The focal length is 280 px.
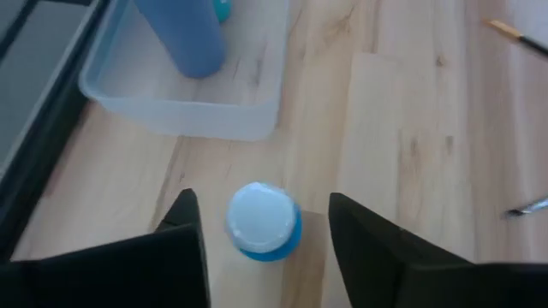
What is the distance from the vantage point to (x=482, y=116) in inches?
8.57

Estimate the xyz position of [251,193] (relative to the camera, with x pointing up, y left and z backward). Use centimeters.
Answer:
(-1.4, 1.0, -10.8)

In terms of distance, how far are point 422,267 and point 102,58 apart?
0.978 feet

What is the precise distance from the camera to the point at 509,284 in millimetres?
36

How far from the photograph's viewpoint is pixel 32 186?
0.702 ft

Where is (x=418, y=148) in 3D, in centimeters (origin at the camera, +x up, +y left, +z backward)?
(0.6, -10.9, -21.2)

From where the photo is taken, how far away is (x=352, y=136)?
21.9cm

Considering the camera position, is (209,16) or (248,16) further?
(248,16)

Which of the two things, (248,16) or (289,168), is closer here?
(289,168)

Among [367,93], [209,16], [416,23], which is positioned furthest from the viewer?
[416,23]

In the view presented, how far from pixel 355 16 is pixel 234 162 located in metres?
0.180

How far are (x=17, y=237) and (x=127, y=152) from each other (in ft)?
0.324

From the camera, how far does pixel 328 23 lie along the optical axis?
25.9 centimetres

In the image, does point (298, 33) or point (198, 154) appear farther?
point (298, 33)

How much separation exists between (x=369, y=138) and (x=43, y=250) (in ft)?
0.850

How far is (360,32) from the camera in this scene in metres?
0.253

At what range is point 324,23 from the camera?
0.259m

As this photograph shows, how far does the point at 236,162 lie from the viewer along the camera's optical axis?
217 mm

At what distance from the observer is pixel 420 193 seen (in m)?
0.200

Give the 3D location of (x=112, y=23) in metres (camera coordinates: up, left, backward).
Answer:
(0.128, 0.157, -0.263)

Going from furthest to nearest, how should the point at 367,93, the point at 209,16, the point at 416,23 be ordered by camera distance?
the point at 416,23 > the point at 367,93 > the point at 209,16

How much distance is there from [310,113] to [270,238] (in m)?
0.145

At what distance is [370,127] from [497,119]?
100 mm
